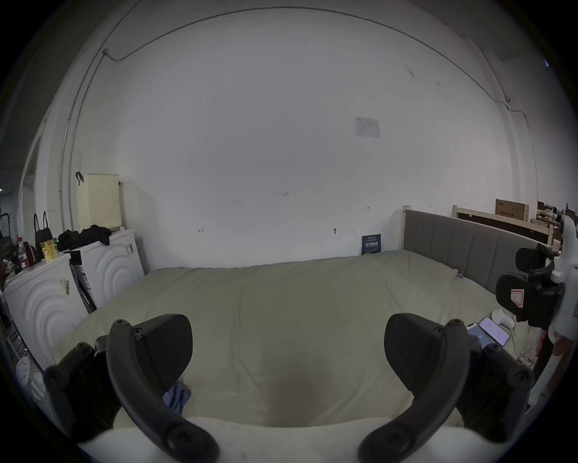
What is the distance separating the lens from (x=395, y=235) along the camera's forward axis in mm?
1271

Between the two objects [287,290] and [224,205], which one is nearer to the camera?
[287,290]

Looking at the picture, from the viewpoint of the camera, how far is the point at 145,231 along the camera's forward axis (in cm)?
114.1

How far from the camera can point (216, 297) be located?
75.6 cm

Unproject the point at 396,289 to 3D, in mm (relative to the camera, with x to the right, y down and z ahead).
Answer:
(507, 272, 677)

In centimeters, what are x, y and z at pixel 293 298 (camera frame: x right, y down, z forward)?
(1.9, 29.9, 73.0)

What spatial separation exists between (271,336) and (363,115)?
1516 millimetres

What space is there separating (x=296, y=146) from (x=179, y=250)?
1194 mm

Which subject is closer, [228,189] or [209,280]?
[209,280]

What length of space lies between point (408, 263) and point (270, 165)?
43.75 inches

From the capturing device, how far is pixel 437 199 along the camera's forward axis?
1.223 m

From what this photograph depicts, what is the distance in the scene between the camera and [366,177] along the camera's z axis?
3.817 ft

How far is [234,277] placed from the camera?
0.977m

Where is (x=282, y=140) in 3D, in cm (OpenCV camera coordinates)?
(-4.7, -63.7, 108.3)

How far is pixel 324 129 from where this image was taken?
1077mm

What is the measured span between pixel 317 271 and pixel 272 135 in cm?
95.7

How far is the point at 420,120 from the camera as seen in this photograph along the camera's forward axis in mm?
1050

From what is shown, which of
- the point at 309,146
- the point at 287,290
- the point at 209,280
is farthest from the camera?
the point at 309,146

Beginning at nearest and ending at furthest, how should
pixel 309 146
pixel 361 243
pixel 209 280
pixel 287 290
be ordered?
pixel 287 290
pixel 209 280
pixel 309 146
pixel 361 243

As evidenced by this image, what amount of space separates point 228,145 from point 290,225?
2.387 feet

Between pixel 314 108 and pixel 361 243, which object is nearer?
pixel 314 108

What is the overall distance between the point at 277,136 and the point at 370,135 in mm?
717

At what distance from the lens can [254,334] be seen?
52.0 cm
